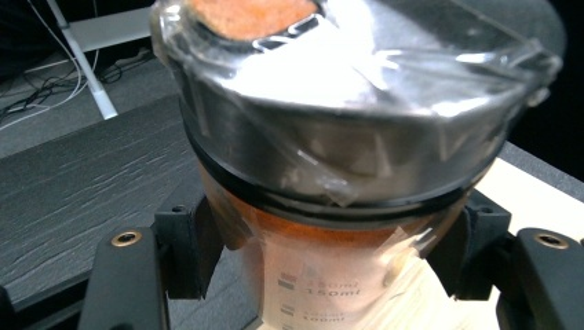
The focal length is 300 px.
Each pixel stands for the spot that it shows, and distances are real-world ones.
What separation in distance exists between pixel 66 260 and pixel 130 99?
5.213 ft

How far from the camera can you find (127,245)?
0.215 ft

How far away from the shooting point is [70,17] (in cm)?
163.3

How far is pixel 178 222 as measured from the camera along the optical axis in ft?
0.24

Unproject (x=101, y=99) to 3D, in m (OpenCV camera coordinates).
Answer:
(-1.087, -0.375, 1.690)

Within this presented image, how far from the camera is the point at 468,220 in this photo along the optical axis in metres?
0.07

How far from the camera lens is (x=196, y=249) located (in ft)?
0.25

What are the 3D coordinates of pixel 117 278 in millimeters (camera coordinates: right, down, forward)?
(-33, 22, 57)

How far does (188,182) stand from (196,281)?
1.11 inches

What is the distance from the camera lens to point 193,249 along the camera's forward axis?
7.5 cm

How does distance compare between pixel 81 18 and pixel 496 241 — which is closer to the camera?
pixel 496 241

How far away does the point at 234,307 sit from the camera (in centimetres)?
36.9

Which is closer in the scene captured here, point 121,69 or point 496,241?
point 496,241

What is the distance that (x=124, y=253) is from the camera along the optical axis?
63 mm

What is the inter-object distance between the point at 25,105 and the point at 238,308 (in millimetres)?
1998

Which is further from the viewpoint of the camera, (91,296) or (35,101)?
(35,101)

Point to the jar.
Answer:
(331, 138)

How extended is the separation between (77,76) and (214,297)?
6.795ft
